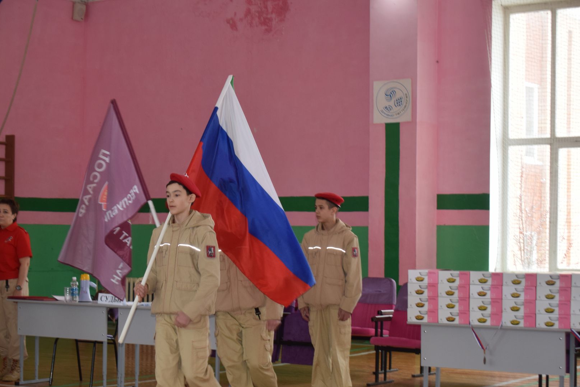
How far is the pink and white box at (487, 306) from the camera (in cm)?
525.0
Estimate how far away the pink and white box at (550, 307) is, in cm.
509.0
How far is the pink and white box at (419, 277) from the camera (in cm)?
544.5
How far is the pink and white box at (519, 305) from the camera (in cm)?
516.8
